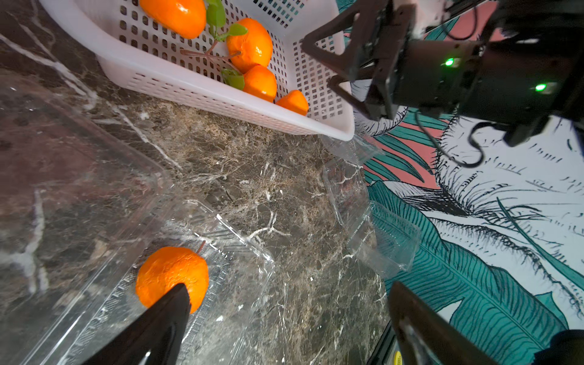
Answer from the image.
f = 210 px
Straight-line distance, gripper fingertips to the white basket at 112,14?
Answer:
28.5 centimeters from the fingertips.
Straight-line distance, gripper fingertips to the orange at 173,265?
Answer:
12.3 centimeters from the fingertips.
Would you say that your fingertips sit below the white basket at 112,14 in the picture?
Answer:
Yes.
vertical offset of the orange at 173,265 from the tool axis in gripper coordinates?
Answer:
It's 5.1 centimeters down.
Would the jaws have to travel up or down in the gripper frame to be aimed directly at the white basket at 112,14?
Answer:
It's up.
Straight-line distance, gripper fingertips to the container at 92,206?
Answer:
18.8 centimeters from the fingertips.
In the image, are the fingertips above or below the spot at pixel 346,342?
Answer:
In the image, the fingertips are above the spot at pixel 346,342.
